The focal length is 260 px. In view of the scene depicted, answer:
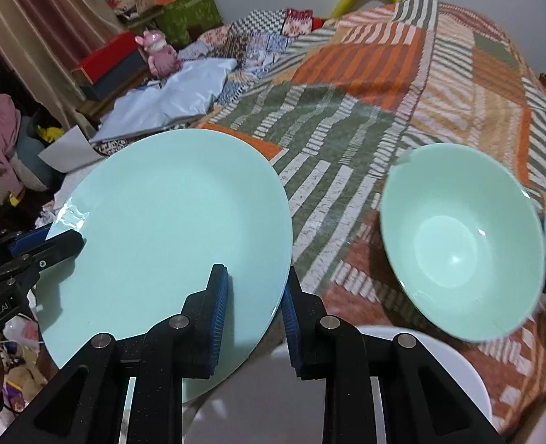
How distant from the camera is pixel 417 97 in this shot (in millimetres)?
267

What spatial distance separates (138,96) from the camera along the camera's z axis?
66.8cm

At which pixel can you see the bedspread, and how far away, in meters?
(402, 74), 0.279 meters

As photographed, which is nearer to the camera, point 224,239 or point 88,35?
point 224,239

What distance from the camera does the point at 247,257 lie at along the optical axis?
0.422 ft

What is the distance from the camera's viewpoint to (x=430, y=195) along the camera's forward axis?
174 mm

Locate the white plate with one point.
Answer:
[462,376]

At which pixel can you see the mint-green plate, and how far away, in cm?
(174,236), 14.7 cm

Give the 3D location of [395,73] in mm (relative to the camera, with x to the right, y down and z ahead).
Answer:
(174, -201, 281)

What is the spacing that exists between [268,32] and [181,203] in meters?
0.875

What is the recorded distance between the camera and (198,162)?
0.164 m

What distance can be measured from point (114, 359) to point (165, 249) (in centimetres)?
9.1

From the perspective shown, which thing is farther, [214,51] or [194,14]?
[194,14]

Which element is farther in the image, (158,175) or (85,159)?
(85,159)

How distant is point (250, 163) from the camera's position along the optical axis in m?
0.148

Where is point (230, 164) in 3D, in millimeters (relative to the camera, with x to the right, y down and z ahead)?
(-26, -35, 154)

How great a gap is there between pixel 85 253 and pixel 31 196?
3.380ft

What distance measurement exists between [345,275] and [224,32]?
1.037 meters

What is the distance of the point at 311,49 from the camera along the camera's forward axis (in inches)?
15.67

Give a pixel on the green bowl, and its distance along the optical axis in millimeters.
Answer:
(460, 244), 167 millimeters

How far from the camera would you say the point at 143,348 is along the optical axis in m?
0.062
